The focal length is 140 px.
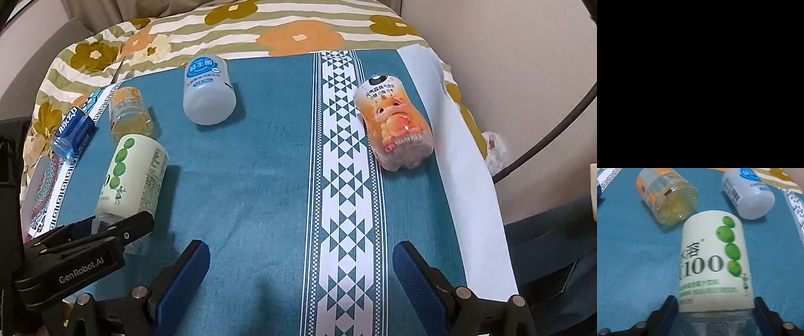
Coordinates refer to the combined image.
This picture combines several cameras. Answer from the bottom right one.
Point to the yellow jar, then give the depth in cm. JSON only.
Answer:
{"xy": [667, 192], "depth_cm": 13.2}

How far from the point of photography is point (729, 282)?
0.09 m

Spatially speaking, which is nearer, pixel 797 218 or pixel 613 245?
pixel 613 245

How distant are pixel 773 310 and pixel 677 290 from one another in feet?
0.39

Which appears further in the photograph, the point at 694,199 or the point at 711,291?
the point at 694,199

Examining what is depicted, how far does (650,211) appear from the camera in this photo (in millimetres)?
189

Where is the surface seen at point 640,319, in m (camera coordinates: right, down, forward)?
(-0.065, 0.069, 0.122)

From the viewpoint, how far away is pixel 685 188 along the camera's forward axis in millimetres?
141

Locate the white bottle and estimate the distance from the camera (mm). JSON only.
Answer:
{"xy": [747, 192], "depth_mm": 161}

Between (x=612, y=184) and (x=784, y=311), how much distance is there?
37.3 centimetres

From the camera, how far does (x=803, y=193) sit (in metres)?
0.77

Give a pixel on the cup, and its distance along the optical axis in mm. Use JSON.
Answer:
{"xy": [714, 262], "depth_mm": 95}

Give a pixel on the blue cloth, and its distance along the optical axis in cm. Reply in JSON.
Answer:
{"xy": [627, 264], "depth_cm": 14.8}

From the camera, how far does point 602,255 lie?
149 mm

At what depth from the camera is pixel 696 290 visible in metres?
0.09

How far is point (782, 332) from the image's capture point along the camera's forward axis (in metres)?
0.06

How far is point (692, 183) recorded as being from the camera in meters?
0.23

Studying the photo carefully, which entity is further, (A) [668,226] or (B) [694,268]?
(A) [668,226]

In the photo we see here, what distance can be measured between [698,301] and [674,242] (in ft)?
0.32

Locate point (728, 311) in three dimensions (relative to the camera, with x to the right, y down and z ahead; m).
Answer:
(0.018, 0.038, 0.081)

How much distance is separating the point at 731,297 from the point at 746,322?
0.02 metres
